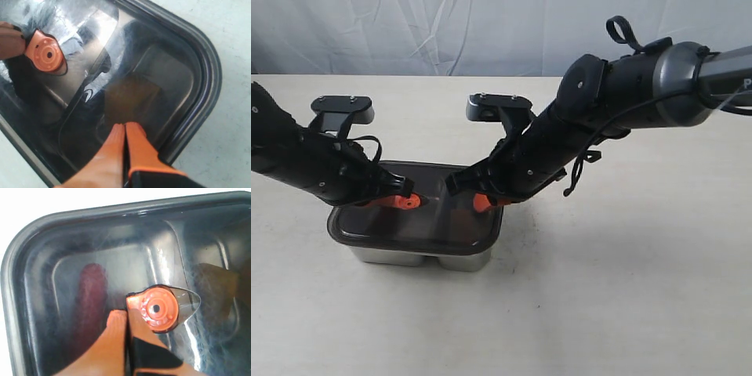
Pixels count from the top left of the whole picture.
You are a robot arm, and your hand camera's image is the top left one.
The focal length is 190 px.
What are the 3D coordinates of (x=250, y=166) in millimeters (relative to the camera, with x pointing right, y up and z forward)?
(104, -67, 162)

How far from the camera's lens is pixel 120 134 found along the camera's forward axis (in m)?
0.099

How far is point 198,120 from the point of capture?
0.396 ft

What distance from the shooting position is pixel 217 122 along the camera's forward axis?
0.173 meters

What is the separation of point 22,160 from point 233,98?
267 mm

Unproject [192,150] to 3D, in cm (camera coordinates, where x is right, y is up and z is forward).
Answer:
(6.2, -6.0, 18.0)

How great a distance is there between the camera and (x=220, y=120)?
172mm

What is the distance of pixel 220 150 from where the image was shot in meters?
0.171

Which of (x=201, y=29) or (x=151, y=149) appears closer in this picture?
(x=151, y=149)

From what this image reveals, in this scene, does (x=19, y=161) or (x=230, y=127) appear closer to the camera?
(x=230, y=127)

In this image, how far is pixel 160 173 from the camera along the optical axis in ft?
0.219

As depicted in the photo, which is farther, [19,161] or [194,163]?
[19,161]

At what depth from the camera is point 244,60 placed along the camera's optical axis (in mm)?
167

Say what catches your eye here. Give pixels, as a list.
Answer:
- yellow-orange cheese (132,96)
- lid (184,78)

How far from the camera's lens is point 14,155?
270 mm

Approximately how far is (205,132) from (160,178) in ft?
0.423

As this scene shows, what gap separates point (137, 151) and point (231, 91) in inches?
4.91
